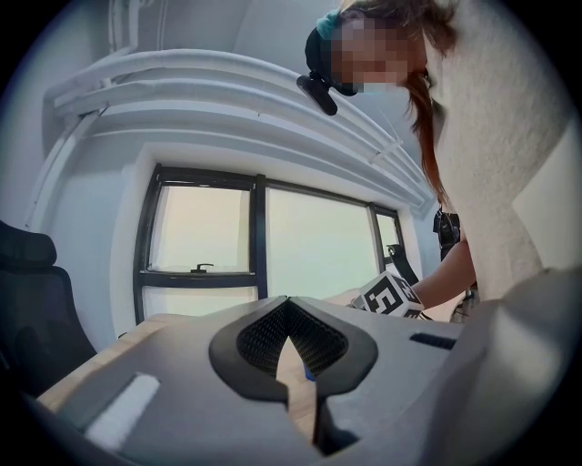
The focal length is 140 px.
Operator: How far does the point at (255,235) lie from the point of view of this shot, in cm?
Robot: ~104.7 cm.
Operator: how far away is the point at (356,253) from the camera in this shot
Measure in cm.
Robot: ~160.3 cm.
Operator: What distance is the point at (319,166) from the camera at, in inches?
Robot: ~47.9 in.
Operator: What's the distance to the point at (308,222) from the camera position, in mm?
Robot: ~1404 mm.
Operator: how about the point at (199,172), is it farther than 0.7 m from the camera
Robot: Yes.
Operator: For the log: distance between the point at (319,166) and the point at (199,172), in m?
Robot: ~1.078 m.
